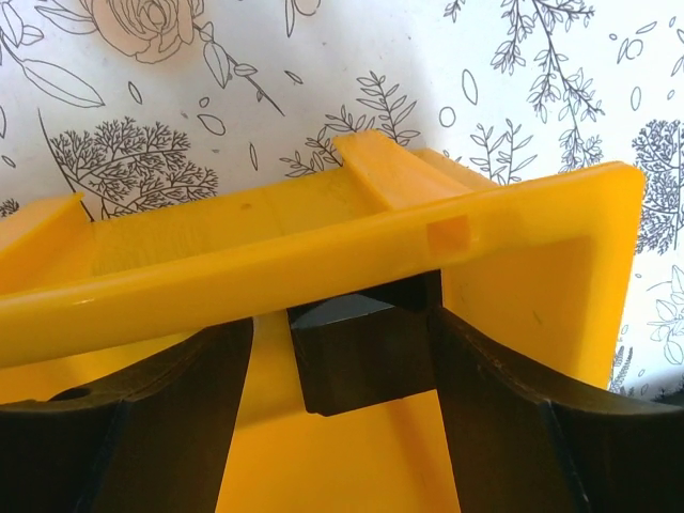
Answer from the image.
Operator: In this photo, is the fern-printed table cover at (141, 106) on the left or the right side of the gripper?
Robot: left
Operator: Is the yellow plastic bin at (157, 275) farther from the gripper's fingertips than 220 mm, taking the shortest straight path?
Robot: nope
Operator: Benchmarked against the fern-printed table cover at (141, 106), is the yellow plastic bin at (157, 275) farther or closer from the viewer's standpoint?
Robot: closer
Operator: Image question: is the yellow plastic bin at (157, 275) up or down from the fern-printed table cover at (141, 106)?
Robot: down
